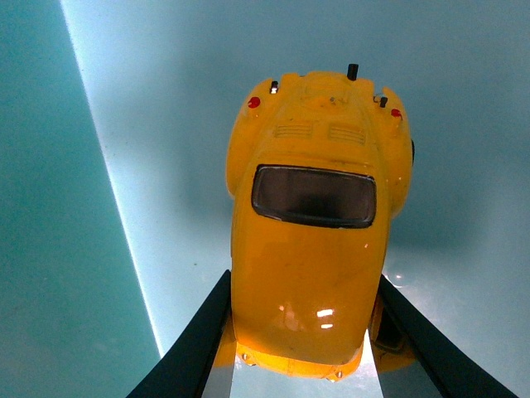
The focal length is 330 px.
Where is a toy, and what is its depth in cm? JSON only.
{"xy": [314, 240], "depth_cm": 7.2}
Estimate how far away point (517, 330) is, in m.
0.123
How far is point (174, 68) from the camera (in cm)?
12.8
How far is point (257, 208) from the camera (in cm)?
7.3
